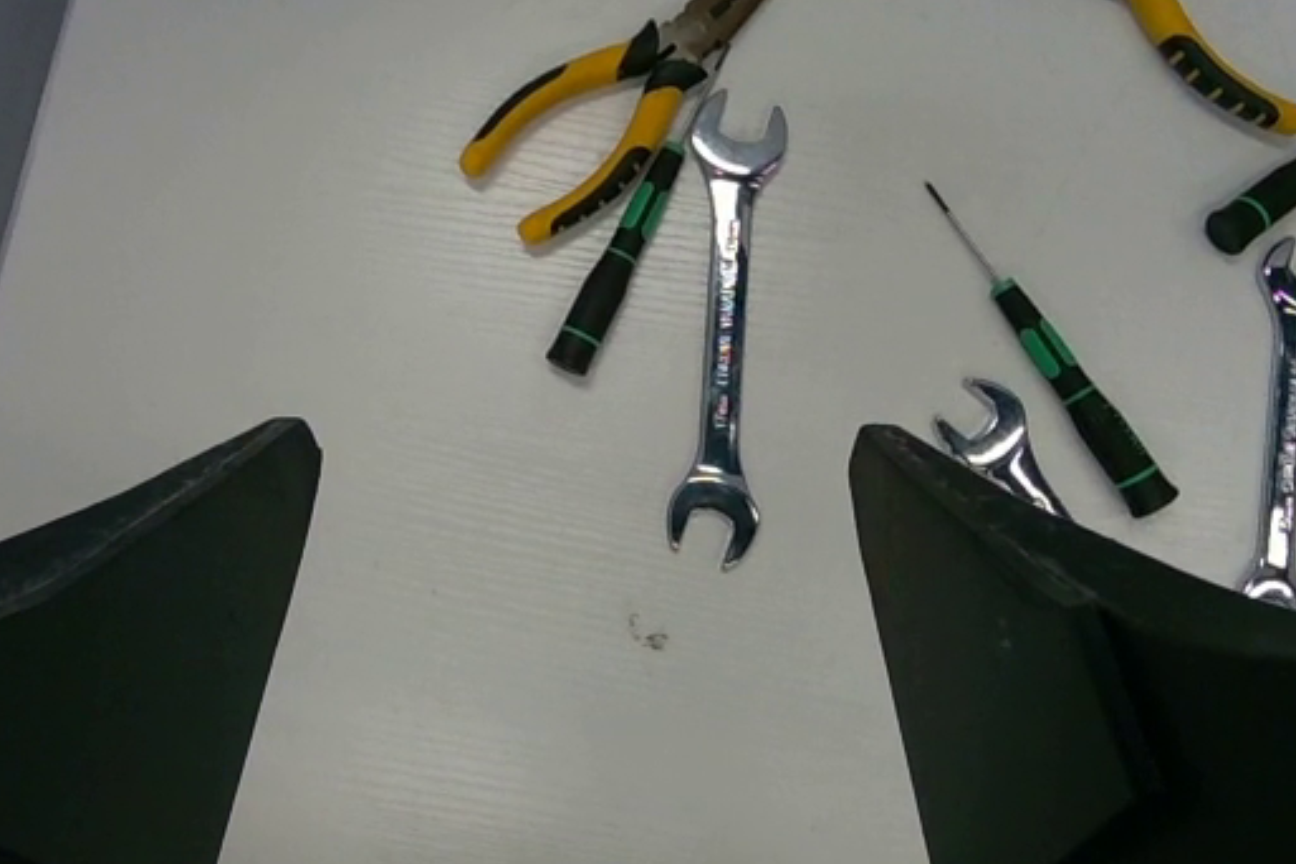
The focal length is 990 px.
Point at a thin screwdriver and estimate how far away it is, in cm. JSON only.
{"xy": [1054, 354], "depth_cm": 36.0}
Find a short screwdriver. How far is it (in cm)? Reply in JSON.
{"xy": [607, 274], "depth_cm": 37.0}
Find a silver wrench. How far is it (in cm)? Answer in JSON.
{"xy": [718, 317], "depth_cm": 37.6}
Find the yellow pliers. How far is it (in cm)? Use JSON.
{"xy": [660, 117], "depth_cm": 38.0}
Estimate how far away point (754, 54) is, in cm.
39.5
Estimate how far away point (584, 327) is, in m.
0.36
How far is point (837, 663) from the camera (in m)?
0.35
